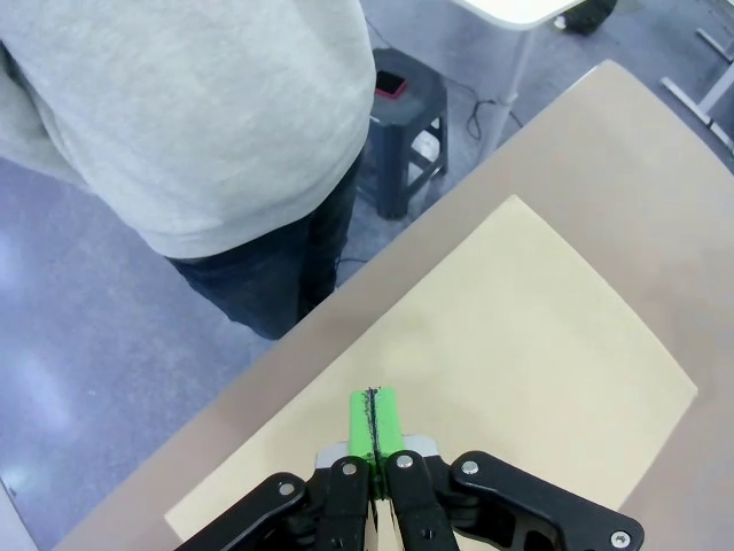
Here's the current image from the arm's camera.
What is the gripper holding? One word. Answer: Nothing
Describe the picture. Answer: A black gripper with green fingertips is over a table with a pale yellow sheet on it, while a person in a light grey top and dark trousers stands beside the table near a dark stool.
I want to know how far the point at <53, 150> is from the camera. Report lengths in centimetres. No need to be exact. Answer: Roughly 32 cm
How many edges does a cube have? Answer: A cube has 12 edges.
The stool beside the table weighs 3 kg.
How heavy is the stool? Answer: The stool weighs 3 kg.
How much more distant than the point at <265, 25> is the black stool located at <405, 109>, in centimetres? No need to be exact. Answer: Roughly 74 cm
The point at <618, 77> and the point at <374, 250>: which one is nearer to the camera? Answer: The point at <618, 77>
depth of the point at <297, 167>
Report lengths in centimetres. No need to be exact. Answer: Roughly 42 cm
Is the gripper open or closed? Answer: It is closed.
